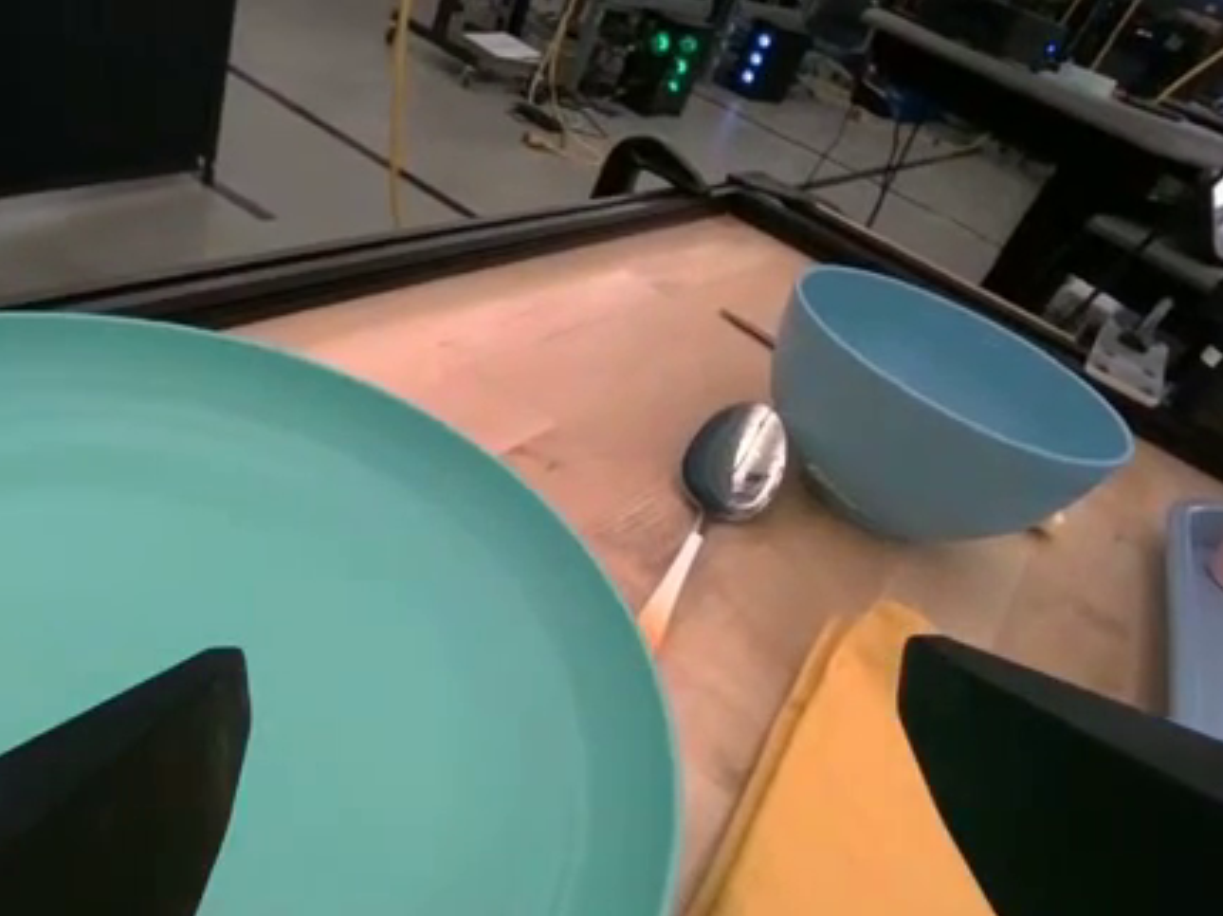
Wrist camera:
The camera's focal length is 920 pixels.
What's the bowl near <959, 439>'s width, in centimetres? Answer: 12.9cm
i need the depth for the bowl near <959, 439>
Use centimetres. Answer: 33.4cm
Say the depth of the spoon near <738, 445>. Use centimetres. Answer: 37.9cm
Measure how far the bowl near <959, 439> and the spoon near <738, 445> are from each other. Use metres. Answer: 0.082m
